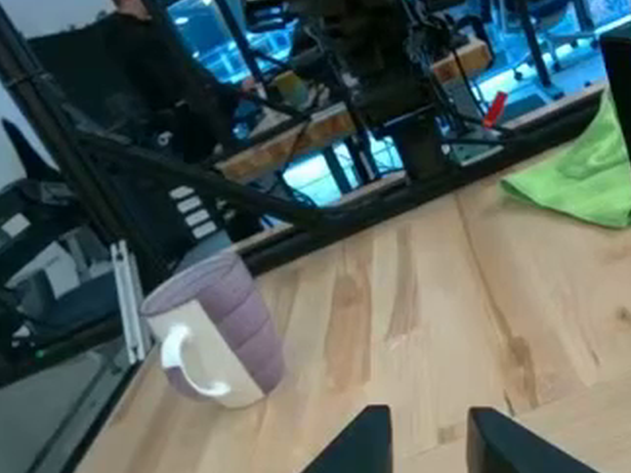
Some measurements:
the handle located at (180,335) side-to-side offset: Left 15 centimeters.
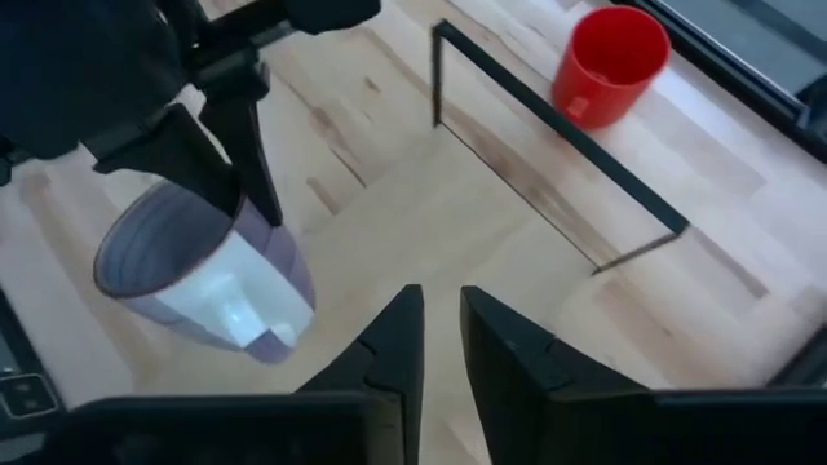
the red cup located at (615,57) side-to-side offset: Right 20 centimeters.
